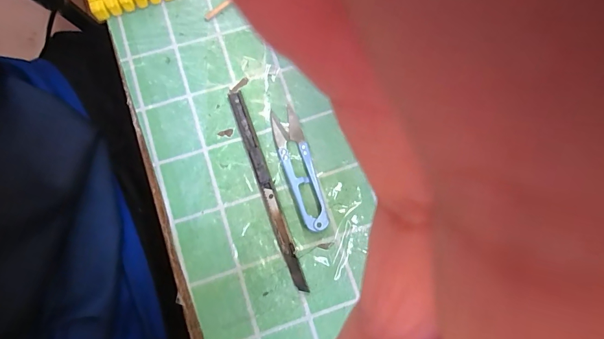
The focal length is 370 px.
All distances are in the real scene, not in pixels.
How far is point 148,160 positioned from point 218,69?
9.4 centimetres

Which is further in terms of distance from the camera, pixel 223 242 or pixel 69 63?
pixel 69 63

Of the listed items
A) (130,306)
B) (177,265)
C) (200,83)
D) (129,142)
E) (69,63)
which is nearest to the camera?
(177,265)

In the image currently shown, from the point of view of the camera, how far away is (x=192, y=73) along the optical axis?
30.9 centimetres

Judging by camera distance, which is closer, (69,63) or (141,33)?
(141,33)

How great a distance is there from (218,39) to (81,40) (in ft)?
0.82

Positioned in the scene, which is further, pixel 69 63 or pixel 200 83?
pixel 69 63

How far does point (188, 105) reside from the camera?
30.2 cm

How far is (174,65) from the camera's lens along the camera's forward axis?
0.31 m

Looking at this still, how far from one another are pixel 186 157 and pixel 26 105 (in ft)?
0.59

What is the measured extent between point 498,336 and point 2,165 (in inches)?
25.41

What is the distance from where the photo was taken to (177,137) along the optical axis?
0.30 meters

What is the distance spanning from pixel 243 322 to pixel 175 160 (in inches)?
5.21

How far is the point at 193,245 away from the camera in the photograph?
280 millimetres

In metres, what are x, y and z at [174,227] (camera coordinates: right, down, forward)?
(-0.097, 0.044, 0.282)

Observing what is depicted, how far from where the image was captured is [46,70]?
41.0 centimetres

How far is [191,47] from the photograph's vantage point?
315 millimetres

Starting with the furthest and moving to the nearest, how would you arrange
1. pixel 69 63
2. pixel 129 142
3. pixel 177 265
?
pixel 69 63 → pixel 129 142 → pixel 177 265

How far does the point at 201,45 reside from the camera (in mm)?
316

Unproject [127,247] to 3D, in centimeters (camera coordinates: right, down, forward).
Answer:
(-17.1, 7.7, 36.4)

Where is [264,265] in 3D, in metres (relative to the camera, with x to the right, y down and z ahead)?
(-0.028, 0.071, 0.277)

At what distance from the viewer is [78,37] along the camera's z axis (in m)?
0.46

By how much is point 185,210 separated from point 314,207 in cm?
10.0
